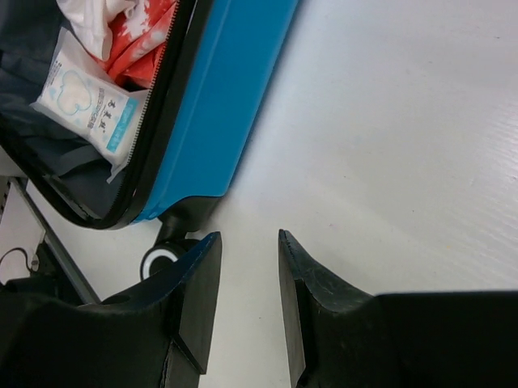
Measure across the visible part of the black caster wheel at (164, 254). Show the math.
Physical size ≈ 5.5 cm
Edges: (140, 268), (193, 239)
Size in pixels = sqrt((193 - 140)^2 + (268 - 239)^2) = 60 px
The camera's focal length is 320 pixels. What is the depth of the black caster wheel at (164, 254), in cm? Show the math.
Distance = focal length * physical size / size in pixels = 320 * 5.5 / 60 = 29.3 cm
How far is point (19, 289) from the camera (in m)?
0.449
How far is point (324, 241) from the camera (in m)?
0.249
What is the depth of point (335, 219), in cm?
24.5
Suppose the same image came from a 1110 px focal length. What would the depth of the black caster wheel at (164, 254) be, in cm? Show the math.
Distance = focal length * physical size / size in pixels = 1110 * 5.5 / 60 = 101.8 cm
